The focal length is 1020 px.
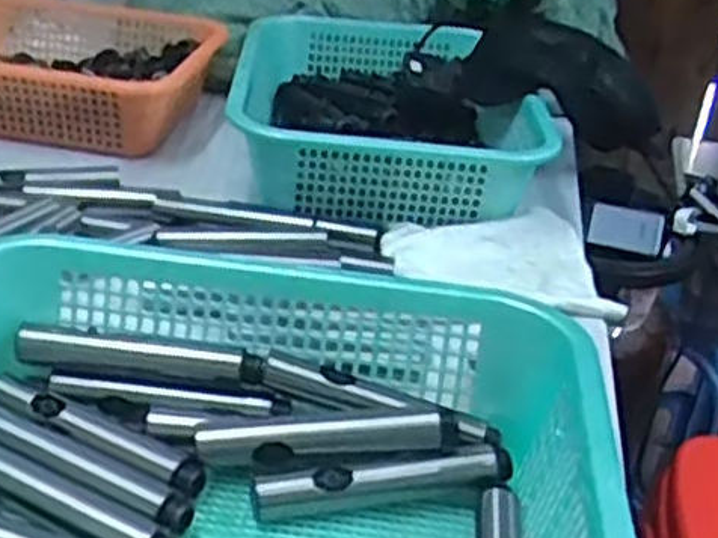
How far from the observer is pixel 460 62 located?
3.487 ft

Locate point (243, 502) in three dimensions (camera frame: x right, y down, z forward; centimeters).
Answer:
(-6.4, 13.0, 56.6)

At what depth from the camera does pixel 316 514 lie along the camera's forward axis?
22.38 inches

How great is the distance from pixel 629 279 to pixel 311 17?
45.9cm

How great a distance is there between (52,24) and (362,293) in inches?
28.89

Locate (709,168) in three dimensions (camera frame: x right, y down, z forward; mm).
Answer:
(486, -140, 1418)

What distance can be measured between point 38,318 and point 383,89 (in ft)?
1.829

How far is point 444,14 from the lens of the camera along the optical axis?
127.2 centimetres

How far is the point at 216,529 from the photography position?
0.563 metres

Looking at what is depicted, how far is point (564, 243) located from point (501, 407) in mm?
328

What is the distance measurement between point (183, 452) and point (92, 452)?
0.051 metres

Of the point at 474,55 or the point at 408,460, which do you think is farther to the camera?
the point at 474,55

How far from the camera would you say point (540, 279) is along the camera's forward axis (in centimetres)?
88.0

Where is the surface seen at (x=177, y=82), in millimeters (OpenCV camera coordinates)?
(-179, -184, 996)

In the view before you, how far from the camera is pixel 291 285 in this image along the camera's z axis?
632mm

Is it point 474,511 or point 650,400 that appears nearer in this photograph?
point 474,511

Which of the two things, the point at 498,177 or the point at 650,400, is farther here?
the point at 650,400

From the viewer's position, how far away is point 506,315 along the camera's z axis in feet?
2.041

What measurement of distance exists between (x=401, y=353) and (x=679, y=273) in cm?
51.7

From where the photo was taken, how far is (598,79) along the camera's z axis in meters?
1.035

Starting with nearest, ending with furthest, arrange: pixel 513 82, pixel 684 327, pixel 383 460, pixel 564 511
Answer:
pixel 564 511, pixel 383 460, pixel 513 82, pixel 684 327

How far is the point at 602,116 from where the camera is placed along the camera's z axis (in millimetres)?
1063

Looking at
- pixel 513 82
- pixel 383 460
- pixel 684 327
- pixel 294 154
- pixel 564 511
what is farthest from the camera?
pixel 684 327
